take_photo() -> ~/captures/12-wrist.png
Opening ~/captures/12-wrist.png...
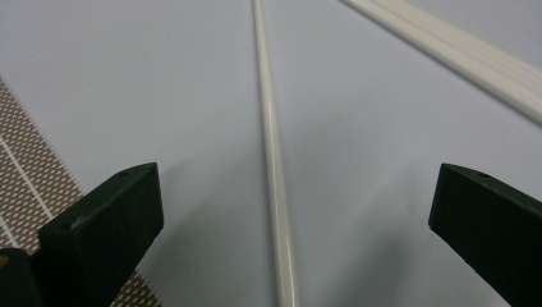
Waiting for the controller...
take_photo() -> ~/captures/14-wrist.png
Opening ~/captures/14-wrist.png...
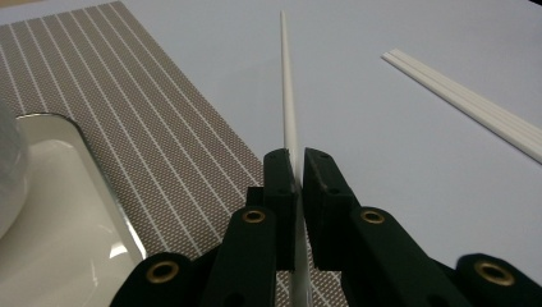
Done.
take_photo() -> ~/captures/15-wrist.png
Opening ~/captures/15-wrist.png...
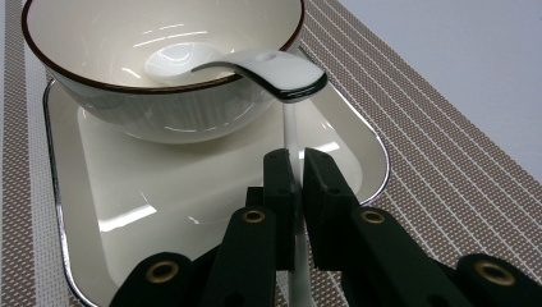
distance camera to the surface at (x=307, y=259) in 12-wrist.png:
4.0 inches
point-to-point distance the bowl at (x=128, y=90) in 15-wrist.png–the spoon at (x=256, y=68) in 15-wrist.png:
1.7 inches
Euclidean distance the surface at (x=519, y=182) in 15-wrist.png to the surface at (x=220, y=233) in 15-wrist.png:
6.8 inches
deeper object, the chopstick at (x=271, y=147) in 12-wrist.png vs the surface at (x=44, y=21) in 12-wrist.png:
The surface at (x=44, y=21) in 12-wrist.png
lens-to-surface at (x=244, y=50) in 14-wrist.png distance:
10.5 inches
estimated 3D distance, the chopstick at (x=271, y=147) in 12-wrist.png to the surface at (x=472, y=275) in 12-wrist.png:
3.6 inches
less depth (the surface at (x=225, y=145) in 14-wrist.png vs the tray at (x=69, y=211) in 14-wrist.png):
The tray at (x=69, y=211) in 14-wrist.png
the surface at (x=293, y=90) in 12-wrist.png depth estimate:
5.5 inches
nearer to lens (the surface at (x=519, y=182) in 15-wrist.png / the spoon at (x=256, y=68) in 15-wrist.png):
The spoon at (x=256, y=68) in 15-wrist.png
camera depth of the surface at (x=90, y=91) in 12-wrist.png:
5.2 inches
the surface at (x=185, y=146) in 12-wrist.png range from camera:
4.8 inches
